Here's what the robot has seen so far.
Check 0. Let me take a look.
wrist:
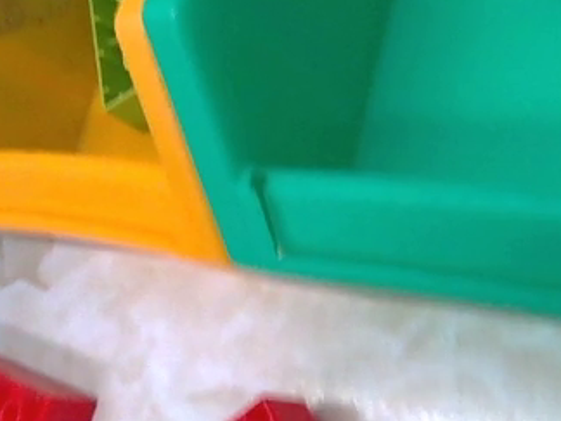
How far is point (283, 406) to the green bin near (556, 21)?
4.8 in
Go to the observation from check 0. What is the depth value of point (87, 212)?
7.9 in
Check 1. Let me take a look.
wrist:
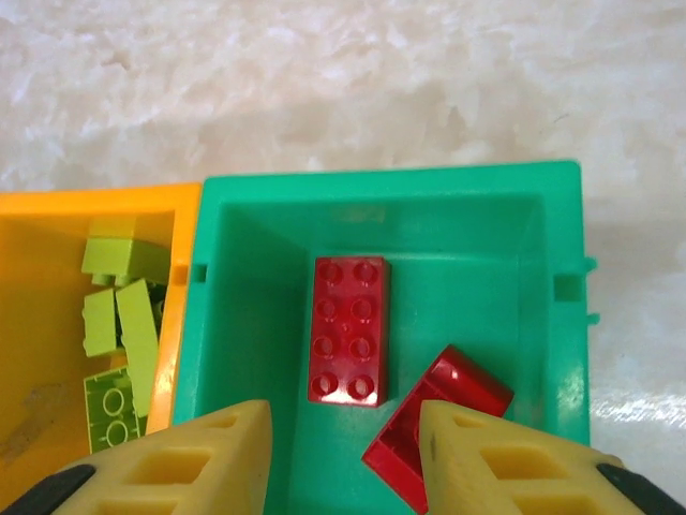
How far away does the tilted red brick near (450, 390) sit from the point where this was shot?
6.3 in
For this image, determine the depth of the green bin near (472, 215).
5.3 in
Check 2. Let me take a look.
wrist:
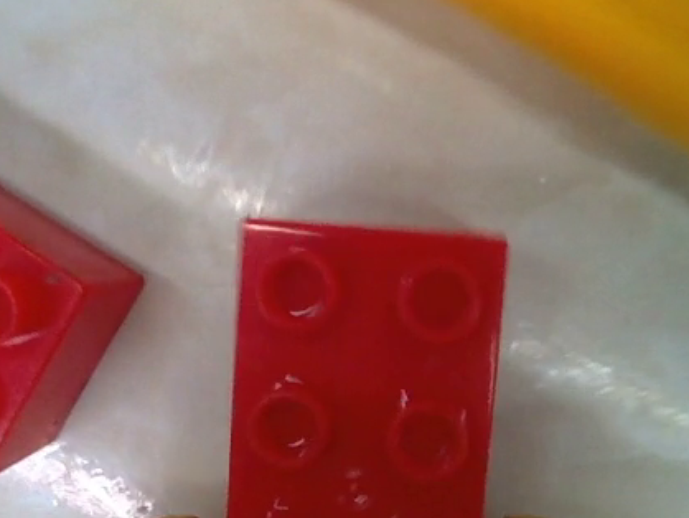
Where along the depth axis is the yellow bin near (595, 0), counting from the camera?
2.4 in
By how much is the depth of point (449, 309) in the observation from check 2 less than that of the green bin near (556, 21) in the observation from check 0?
3.8 in
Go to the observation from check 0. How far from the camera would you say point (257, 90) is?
6.1 in
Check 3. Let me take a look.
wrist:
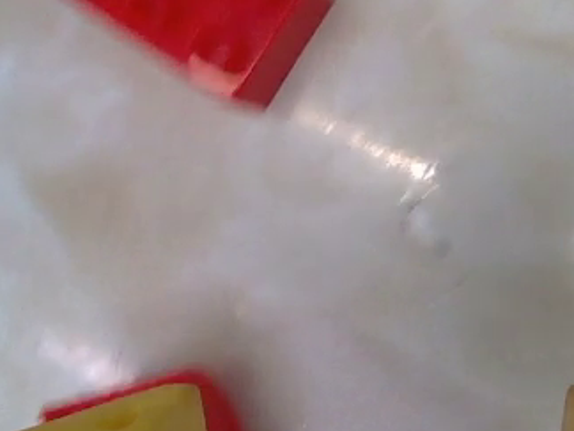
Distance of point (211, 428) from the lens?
5.7 in
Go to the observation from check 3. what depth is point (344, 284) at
6.0 in
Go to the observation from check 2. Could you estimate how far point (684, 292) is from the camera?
3.6 in
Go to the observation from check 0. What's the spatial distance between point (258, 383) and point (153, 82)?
3.6 in
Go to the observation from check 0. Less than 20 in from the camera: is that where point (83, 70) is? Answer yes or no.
yes
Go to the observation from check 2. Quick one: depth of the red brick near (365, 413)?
3.0 in
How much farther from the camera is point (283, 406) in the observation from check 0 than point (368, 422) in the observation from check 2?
3.6 in
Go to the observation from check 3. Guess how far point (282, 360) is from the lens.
6.2 in
